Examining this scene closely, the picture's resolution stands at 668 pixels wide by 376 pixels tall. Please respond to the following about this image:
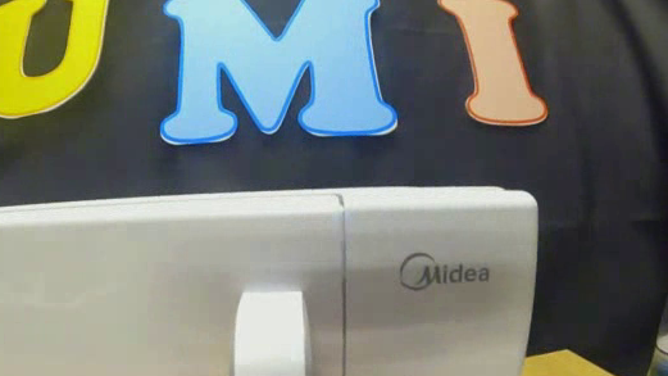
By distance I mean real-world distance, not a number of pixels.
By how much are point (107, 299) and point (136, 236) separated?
0.026 metres

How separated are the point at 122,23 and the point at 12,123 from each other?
26.8 centimetres

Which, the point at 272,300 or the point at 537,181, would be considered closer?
the point at 272,300

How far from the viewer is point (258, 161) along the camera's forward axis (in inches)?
23.19

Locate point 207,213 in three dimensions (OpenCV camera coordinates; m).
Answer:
(-0.038, 0.008, 0.121)

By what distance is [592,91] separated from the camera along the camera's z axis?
66.5 centimetres

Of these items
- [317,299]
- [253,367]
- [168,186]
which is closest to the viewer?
[253,367]

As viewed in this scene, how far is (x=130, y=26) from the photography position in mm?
599

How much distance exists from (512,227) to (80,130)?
63.5 centimetres

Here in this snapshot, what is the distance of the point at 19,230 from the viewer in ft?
0.367

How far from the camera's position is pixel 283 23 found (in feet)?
2.055

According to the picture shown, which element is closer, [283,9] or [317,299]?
[317,299]

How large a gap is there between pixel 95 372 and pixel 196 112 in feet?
1.737

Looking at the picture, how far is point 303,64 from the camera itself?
61.7cm

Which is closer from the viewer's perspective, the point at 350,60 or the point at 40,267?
the point at 40,267

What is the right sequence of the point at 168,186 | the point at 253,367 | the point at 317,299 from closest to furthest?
the point at 253,367, the point at 317,299, the point at 168,186

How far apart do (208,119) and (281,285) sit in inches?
20.31

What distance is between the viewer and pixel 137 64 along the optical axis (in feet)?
1.936

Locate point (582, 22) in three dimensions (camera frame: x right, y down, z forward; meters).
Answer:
(0.511, -0.405, 0.685)

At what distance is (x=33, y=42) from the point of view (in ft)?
1.887

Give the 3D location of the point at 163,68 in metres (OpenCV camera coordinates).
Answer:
(-0.256, -0.221, 0.594)

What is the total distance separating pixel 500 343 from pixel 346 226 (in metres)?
0.076

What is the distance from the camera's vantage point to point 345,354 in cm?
12.5
